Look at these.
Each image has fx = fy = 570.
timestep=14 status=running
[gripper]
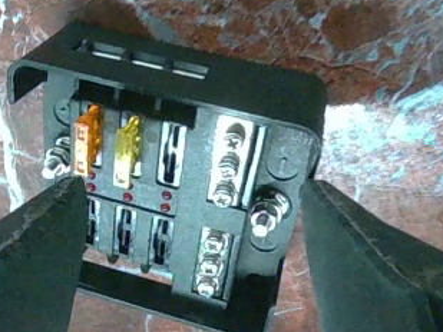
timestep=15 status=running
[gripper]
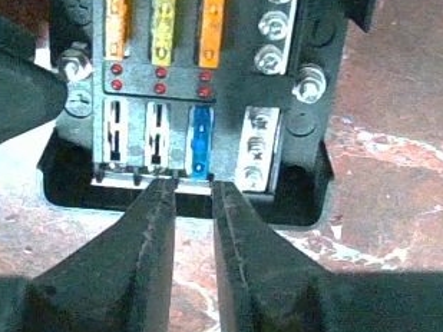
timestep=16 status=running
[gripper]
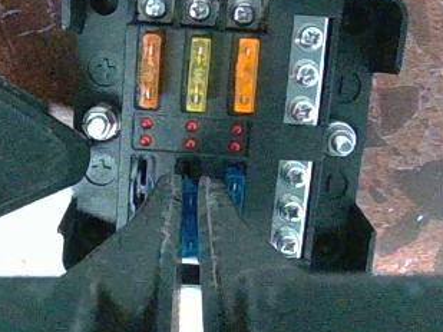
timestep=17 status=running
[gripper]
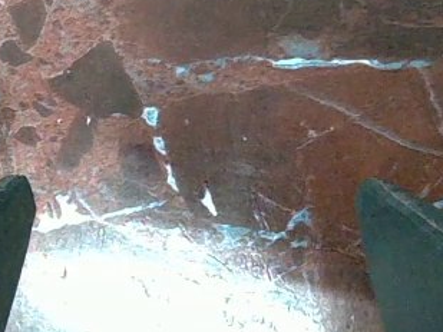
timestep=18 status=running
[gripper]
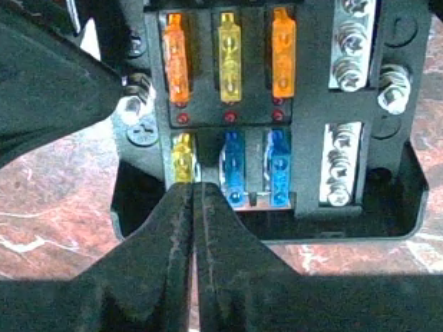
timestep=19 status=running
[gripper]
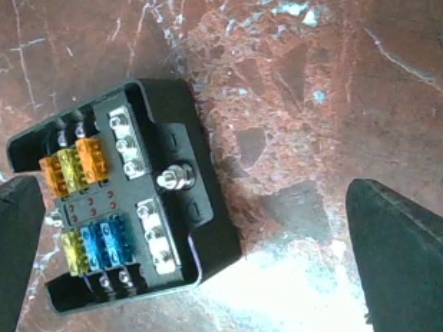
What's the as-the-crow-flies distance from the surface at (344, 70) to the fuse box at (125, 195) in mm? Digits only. 101
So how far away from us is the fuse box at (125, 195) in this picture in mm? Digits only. 235
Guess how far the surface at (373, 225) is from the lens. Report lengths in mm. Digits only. 131
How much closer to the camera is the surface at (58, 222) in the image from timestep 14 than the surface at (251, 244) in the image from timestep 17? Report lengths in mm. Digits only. 46
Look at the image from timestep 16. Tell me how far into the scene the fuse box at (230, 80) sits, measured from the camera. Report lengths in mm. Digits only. 150
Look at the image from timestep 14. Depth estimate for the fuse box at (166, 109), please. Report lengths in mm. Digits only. 153
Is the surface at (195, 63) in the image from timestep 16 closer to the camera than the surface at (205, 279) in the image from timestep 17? yes
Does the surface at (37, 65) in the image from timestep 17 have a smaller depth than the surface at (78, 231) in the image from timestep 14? no
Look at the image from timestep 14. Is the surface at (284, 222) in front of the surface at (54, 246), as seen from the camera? no
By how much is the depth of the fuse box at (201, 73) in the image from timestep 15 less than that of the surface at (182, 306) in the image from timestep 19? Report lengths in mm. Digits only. 104
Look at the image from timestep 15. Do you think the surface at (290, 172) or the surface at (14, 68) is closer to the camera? surface at (14, 68)
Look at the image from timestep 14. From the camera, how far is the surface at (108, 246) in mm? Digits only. 182
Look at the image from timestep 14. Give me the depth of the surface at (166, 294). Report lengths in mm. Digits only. 192
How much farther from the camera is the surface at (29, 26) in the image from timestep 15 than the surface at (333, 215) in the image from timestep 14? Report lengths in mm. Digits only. 50
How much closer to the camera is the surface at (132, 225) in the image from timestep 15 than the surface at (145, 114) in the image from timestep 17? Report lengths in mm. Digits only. 66
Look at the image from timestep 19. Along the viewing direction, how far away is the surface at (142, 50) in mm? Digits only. 252
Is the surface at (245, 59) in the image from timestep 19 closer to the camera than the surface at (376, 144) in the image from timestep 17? no
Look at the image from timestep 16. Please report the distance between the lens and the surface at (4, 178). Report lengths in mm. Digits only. 133
